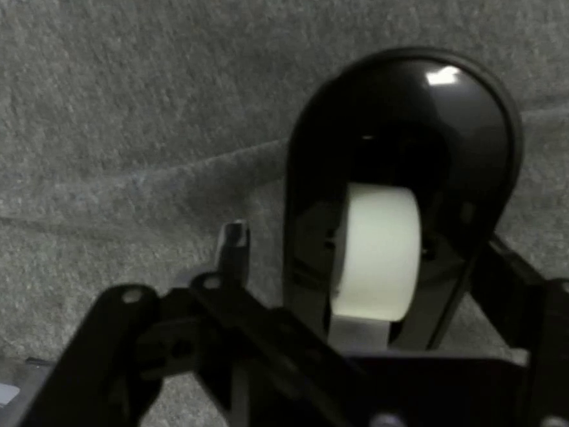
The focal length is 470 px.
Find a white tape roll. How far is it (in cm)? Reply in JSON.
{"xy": [378, 233], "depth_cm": 13.9}
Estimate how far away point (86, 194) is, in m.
0.204
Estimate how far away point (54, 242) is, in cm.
21.0
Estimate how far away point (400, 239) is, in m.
0.138
